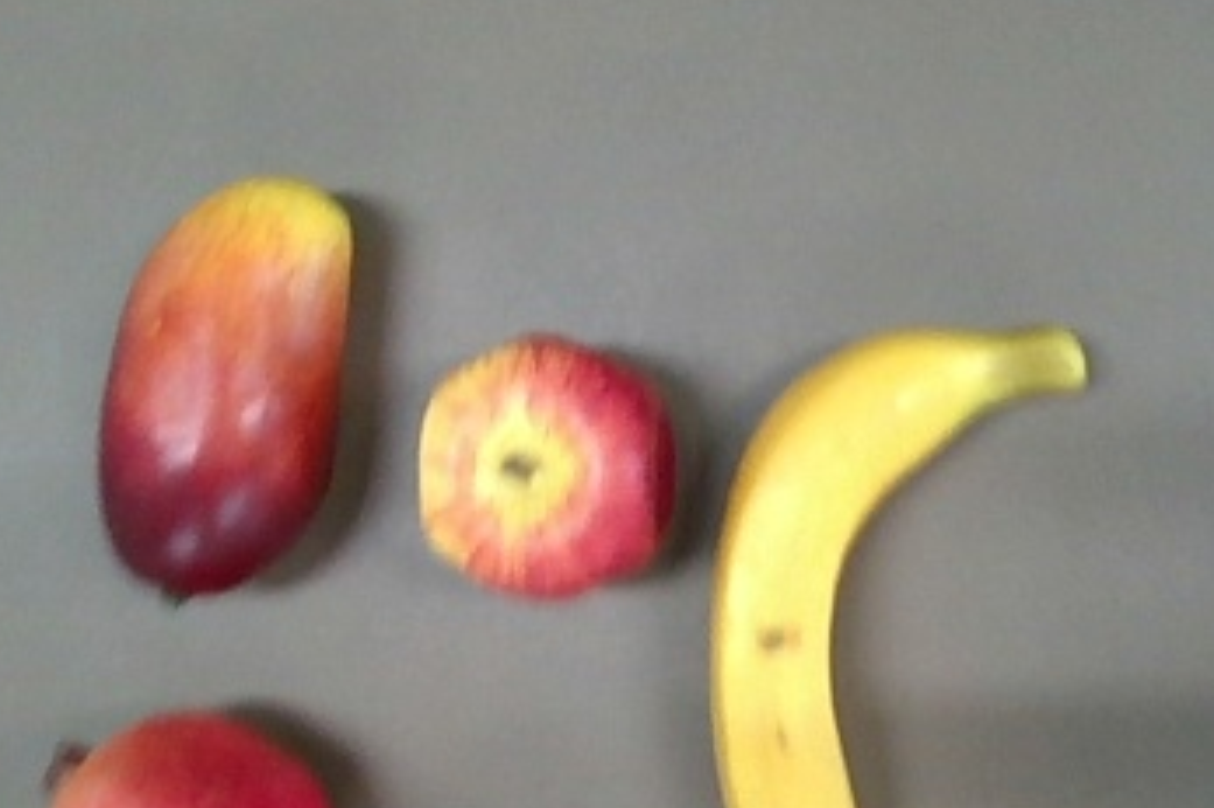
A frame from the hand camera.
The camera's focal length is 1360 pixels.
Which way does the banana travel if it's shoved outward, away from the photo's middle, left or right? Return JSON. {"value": "right"}
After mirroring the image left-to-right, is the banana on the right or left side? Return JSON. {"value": "left"}
